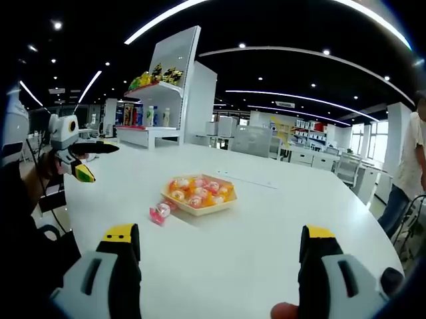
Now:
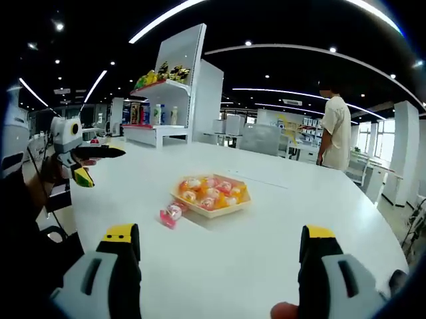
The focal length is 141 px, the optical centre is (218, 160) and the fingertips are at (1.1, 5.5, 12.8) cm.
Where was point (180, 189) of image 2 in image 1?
[170, 189]
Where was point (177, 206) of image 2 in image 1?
[166, 204]
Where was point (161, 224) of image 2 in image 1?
[151, 222]
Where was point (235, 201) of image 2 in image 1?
[221, 200]
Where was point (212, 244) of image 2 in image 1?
[199, 240]
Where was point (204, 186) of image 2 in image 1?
[192, 185]
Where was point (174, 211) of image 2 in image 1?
[163, 208]
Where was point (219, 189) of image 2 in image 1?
[207, 189]
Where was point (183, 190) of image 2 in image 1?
[172, 189]
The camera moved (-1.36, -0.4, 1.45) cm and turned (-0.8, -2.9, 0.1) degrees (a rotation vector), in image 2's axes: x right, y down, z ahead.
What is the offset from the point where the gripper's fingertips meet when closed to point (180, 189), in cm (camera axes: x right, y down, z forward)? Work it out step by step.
Same point in image 1: (170, 189)
Lens distortion: small
Corrected for the turn = (170, 189) rotated by (0.8, 2.9, -0.1) degrees = (178, 187)
Parallax in x = 178 − 180 = -2 px, too small to triangulate
Estimated depth ≈ 36.1 cm
Right of the camera ≈ -10.2 cm
Down from the camera ≈ 7.9 cm
From the fingertips = (right, down, depth) − fingertips = (-10.2, 7.9, 36.1) − (1.1, 5.5, 12.8) = (-11.3, 2.4, 23.3) cm
Between the fingers? no
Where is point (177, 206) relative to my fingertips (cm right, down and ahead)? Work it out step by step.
Same point in image 1: (166, 204)
Lens distortion: small
Corrected for the turn = (166, 204) rotated by (0.8, 2.9, -0.1) degrees = (174, 201)
Parallax in y = 201 − 206 = -5 px, too small to triangulate
Estimated depth ≈ 29.3 cm
Right of the camera ≈ -9.3 cm
Down from the camera ≈ 10.2 cm
From the fingertips = (right, down, depth) − fingertips = (-9.3, 10.2, 29.3) − (1.1, 5.5, 12.8) = (-10.4, 4.7, 16.5) cm
Between the fingers? no
